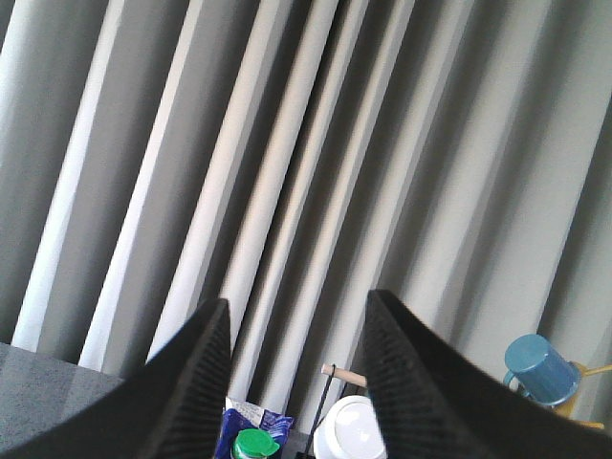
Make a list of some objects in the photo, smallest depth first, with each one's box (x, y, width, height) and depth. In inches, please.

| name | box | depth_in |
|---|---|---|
| blue mug | [504, 334, 76, 72] | 25.2 |
| white curtain | [0, 0, 612, 431] | 31.9 |

